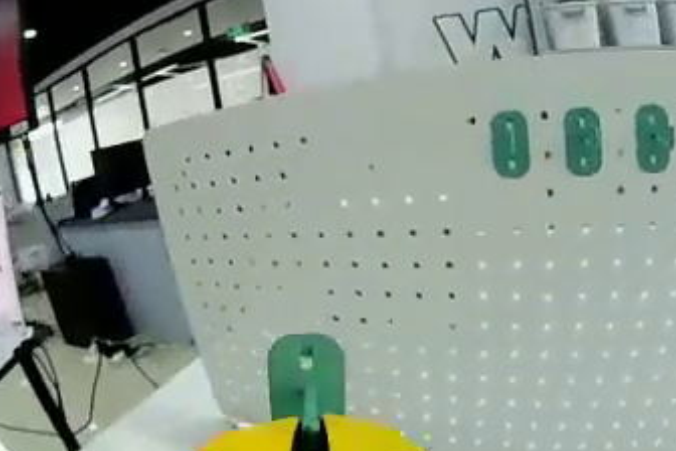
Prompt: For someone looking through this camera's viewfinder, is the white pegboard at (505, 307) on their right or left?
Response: Right

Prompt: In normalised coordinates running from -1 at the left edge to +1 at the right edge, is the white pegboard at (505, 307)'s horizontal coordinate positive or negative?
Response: Positive

